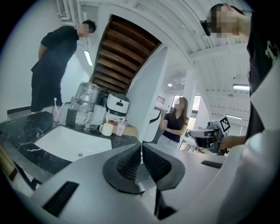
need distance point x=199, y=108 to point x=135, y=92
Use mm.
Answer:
6463 millimetres
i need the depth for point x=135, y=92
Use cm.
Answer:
181.7 centimetres
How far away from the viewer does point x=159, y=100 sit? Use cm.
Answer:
685.0 centimetres
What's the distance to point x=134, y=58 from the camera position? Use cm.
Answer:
144.7 centimetres
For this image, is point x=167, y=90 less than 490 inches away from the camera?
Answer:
yep
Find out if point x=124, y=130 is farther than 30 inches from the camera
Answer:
yep
